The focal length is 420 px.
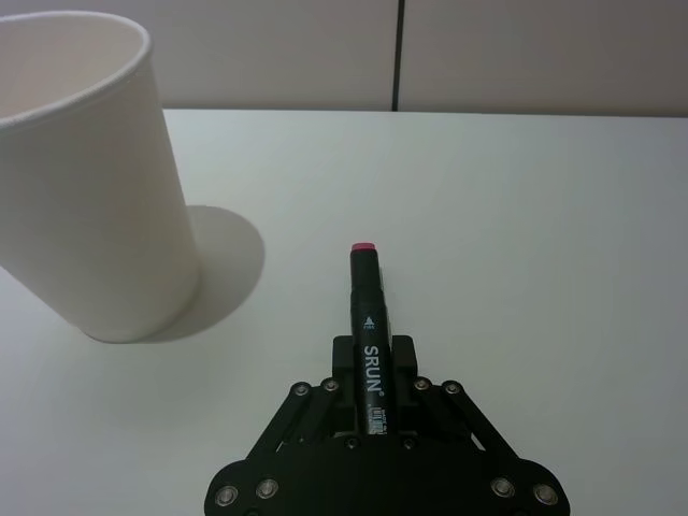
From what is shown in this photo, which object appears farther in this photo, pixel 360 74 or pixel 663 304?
pixel 360 74

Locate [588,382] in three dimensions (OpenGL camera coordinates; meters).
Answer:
(0.102, -0.052, -0.176)

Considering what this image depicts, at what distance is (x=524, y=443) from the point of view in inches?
6.32

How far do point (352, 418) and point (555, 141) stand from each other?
24.7 cm

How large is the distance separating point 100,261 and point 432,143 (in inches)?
8.65

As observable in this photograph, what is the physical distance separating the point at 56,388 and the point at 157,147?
0.112 metres

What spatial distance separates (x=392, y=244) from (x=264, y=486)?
14.7 cm

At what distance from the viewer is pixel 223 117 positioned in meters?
0.321

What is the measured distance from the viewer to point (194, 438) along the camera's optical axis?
161mm

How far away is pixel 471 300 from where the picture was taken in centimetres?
20.3

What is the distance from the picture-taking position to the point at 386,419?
14.6 cm

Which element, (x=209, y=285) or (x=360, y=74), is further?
(x=360, y=74)

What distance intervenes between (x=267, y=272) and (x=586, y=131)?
249 mm

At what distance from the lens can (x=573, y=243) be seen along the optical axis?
0.228 m

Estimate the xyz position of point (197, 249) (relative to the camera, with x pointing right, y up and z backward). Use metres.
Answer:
(-0.079, 0.004, -0.223)

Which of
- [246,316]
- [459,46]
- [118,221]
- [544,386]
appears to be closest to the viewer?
[118,221]

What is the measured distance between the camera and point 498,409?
16.9cm

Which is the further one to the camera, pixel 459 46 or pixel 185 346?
pixel 459 46

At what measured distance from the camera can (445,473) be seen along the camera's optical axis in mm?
104

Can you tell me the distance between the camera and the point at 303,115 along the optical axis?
0.320 meters

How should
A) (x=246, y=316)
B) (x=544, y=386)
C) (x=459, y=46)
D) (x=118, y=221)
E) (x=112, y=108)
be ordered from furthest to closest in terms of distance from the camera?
(x=459, y=46) → (x=246, y=316) → (x=544, y=386) → (x=118, y=221) → (x=112, y=108)

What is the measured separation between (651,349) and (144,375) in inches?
8.73

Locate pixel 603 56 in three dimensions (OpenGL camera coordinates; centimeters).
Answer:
(18.1, 14.2, -29.3)
